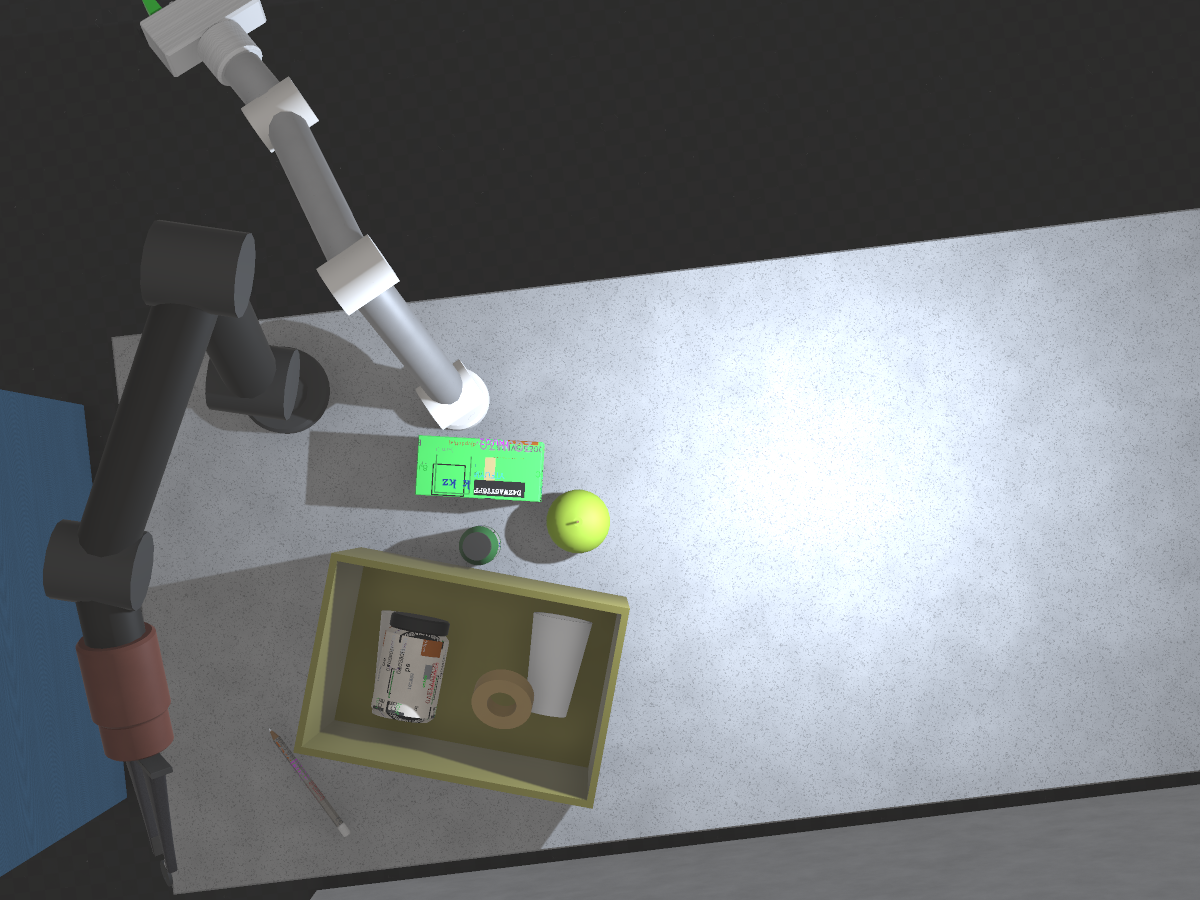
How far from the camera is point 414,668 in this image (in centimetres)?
184.5

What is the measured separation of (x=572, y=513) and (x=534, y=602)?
0.124 m

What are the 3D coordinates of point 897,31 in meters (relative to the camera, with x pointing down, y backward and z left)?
(-0.688, -2.936, -0.489)

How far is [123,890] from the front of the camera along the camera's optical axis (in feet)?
9.497

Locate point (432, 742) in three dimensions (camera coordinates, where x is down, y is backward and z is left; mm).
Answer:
(319, -1946, 182)

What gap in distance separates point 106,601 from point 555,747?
1.902 feet

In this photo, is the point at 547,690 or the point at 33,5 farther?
the point at 33,5

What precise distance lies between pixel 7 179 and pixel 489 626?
1.425 meters

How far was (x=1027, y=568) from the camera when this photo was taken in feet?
6.508

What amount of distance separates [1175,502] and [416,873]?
4.755 feet

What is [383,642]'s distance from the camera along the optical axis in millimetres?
1873

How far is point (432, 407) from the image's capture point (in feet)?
6.090

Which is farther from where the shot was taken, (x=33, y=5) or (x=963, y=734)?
(x=33, y=5)

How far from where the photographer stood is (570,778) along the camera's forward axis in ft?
6.153

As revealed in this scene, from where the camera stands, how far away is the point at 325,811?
1970mm

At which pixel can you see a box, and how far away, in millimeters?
(479, 468), 1909 millimeters

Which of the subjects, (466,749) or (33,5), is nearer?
(466,749)

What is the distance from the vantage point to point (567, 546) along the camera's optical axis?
76.11 inches
